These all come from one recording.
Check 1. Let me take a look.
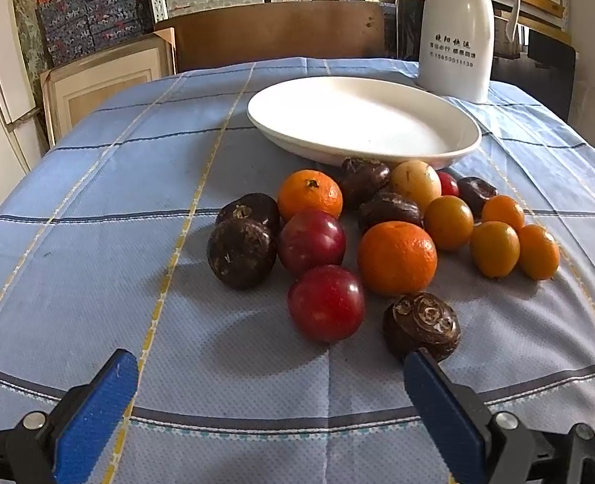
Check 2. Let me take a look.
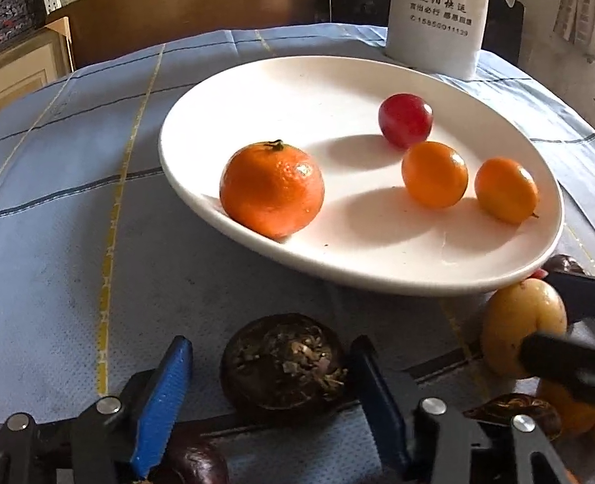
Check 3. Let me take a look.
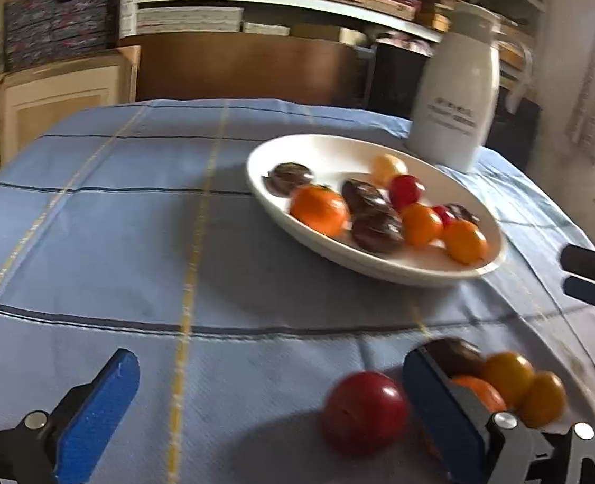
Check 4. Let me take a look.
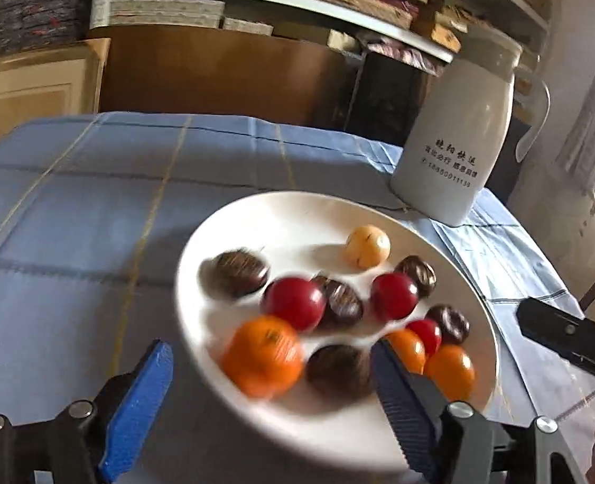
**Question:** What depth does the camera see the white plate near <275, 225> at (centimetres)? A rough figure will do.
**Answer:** about 30 cm

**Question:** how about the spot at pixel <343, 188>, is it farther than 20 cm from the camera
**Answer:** yes

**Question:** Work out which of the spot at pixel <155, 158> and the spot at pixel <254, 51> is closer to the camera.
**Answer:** the spot at pixel <155, 158>

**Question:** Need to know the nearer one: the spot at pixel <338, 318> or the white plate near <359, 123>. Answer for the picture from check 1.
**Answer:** the spot at pixel <338, 318>

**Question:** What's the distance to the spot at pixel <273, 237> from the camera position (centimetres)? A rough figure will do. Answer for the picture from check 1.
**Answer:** about 19 cm

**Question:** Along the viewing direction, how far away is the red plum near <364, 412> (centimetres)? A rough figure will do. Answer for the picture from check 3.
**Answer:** about 12 cm

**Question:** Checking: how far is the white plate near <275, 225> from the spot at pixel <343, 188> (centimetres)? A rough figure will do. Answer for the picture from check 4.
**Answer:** about 18 cm

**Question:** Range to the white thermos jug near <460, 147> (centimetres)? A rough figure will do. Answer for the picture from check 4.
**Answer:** about 39 cm

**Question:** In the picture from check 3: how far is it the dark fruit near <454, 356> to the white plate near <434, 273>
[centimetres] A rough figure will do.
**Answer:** about 6 cm

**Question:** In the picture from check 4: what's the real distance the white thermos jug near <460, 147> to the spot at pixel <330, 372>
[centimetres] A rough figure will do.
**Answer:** about 36 cm

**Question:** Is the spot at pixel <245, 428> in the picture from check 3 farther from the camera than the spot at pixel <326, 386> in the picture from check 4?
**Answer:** no

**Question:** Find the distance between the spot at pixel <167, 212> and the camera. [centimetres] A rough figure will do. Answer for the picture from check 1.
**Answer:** about 26 cm

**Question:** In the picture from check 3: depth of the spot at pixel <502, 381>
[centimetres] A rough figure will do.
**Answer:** about 15 cm

